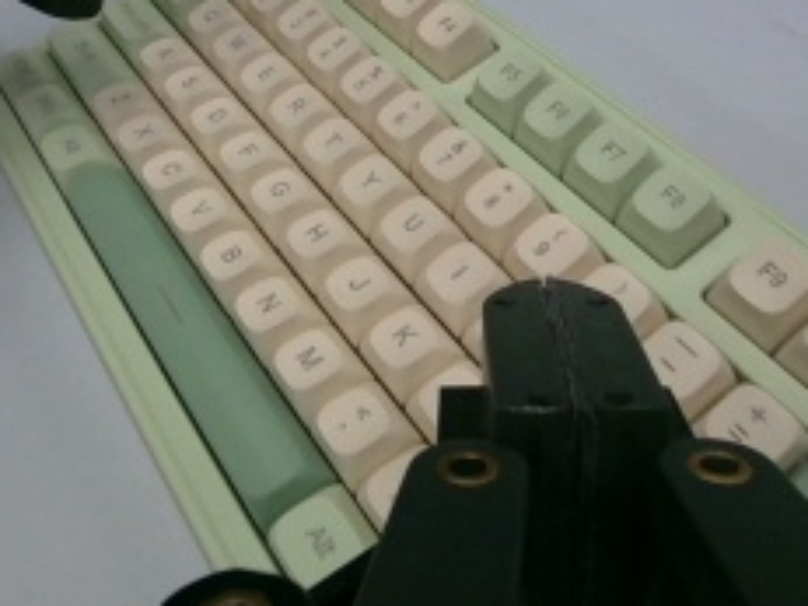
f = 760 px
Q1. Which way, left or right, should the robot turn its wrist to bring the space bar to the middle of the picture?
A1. left

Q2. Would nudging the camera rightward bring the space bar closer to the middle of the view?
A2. no

